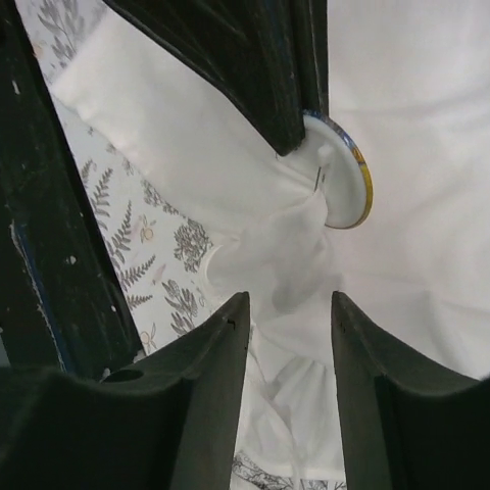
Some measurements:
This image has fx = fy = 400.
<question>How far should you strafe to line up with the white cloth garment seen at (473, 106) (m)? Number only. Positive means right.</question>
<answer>0.094</answer>
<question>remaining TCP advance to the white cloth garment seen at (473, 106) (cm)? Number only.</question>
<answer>10.8</answer>
